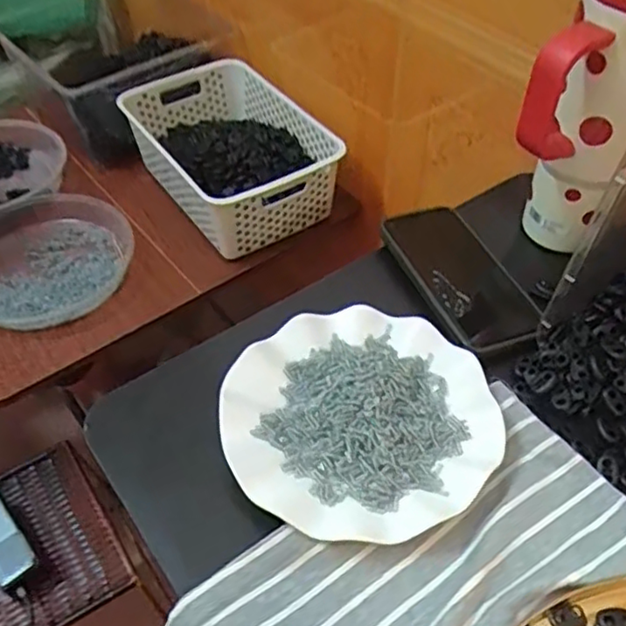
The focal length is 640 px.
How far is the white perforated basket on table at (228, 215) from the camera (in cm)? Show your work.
Edges: (174, 74), (308, 227)
Actual size ≈ 28.9 cm
Apparent size = sqrt((308 - 174)^2 + (227 - 74)^2) = 203 px
Depth = focal length * actual size / apparent size = 640 * 28.9 / 203 = 91.1 cm
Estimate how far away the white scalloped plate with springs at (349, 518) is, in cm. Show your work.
Edges: (218, 427), (506, 427)
Actual size ≈ 19.8 cm
Apparent size = 506 - 218 = 288 px
Depth = focal length * actual size / apparent size = 640 * 19.8 / 288 = 44.0 cm
